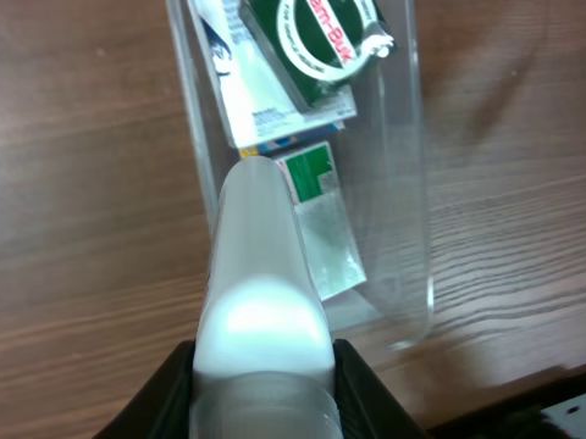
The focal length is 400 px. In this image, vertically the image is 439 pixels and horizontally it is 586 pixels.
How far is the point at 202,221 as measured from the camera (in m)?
0.309

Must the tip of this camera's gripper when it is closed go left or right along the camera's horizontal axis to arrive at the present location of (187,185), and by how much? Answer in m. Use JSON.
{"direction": "left", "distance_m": 0.075}

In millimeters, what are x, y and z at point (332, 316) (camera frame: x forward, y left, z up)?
(356, -35, -87)

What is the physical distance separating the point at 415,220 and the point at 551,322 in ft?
0.671

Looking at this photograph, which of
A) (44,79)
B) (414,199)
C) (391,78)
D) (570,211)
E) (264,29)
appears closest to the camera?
(264,29)

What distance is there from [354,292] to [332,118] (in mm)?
171

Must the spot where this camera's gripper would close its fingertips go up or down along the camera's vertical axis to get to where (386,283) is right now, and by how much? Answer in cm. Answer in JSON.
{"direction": "down", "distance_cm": 2.4}

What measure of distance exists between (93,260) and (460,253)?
0.322 metres

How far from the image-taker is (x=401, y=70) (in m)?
0.333

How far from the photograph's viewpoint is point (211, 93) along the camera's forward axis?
29.4 cm

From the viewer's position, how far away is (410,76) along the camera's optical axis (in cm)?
33.6

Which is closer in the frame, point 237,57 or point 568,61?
point 237,57

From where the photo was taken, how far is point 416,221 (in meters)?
0.362

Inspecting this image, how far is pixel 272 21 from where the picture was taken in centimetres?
21.5

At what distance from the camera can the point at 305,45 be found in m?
0.219

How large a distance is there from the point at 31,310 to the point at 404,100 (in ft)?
1.118

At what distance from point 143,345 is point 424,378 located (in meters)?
0.270

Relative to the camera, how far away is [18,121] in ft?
0.859

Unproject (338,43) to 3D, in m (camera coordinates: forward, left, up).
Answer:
(0.223, -0.025, 0.099)

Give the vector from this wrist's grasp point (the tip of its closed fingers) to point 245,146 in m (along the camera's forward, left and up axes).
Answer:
(0.142, 0.022, 0.077)

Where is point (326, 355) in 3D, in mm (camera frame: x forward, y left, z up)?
(80, -7, -27)

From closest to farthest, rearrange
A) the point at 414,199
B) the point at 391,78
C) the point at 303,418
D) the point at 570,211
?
the point at 303,418, the point at 391,78, the point at 414,199, the point at 570,211

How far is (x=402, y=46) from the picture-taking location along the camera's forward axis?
12.98 inches

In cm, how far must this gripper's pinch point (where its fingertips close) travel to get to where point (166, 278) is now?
23.5

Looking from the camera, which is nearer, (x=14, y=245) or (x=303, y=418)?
(x=303, y=418)

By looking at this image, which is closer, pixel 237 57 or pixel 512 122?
pixel 237 57

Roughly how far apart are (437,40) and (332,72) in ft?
0.537
